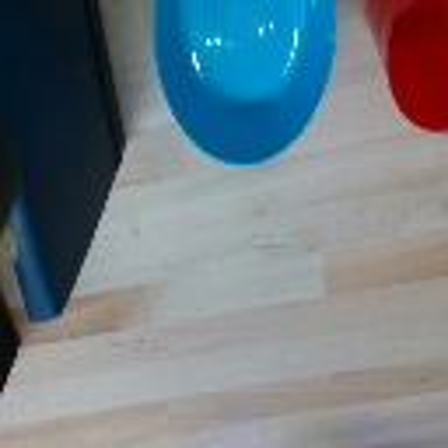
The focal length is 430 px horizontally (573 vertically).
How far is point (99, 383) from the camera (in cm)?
43.3
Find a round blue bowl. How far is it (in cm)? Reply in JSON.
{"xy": [246, 71], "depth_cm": 31.7}
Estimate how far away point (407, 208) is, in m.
0.362
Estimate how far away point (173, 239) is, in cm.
37.3
